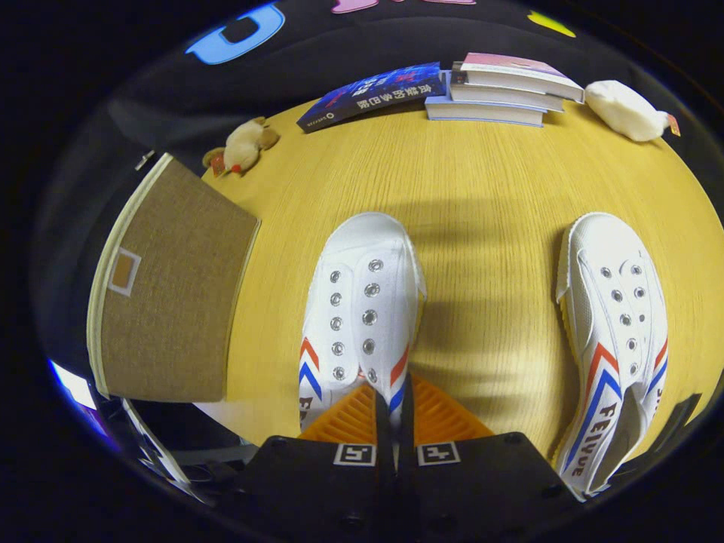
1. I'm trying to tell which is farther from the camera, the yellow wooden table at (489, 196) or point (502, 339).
The yellow wooden table at (489, 196) is more distant.
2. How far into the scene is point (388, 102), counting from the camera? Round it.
Looks like 29 centimeters.
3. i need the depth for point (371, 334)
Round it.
The camera is 13 centimeters from point (371, 334).
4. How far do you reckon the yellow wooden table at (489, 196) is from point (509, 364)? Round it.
Around 17 centimeters, point to point.
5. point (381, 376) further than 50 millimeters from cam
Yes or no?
yes
